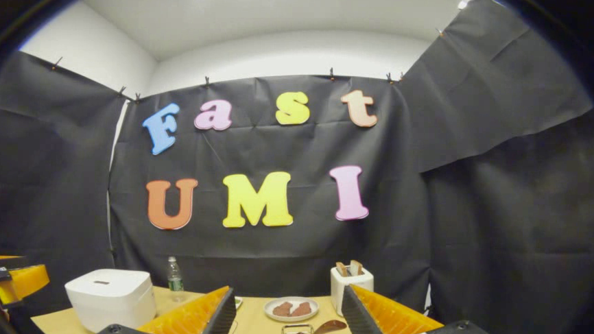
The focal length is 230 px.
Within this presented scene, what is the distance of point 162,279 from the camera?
84.9 centimetres

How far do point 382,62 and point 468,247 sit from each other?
5.908 ft

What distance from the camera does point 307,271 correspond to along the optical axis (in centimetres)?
94.9

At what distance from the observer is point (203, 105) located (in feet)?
4.094

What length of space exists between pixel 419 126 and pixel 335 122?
50.3 centimetres

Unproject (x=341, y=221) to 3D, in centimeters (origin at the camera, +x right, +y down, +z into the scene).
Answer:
(22.3, 29.8, 103.1)

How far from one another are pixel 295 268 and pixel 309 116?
940 mm

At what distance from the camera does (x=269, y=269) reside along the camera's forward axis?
0.950m

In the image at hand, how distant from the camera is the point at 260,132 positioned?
1.213 m

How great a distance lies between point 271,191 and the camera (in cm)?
109.8

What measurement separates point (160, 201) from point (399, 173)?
1311 millimetres

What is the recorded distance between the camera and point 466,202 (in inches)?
30.07

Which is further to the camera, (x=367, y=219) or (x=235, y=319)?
(x=367, y=219)

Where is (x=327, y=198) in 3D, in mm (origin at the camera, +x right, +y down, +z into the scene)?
(152, 174, 1074)

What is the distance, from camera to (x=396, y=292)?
893 millimetres

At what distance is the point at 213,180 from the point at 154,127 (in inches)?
23.78

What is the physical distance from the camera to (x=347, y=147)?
118.3cm

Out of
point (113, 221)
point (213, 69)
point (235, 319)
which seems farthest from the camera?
point (213, 69)

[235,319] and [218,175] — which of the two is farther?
[218,175]

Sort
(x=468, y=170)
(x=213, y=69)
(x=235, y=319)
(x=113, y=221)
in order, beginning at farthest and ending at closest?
(x=213, y=69)
(x=113, y=221)
(x=468, y=170)
(x=235, y=319)

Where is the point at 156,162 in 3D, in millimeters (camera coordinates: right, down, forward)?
(-809, -65, 1100)

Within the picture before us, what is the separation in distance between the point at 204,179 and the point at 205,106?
0.535 meters

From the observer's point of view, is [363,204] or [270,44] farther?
[270,44]
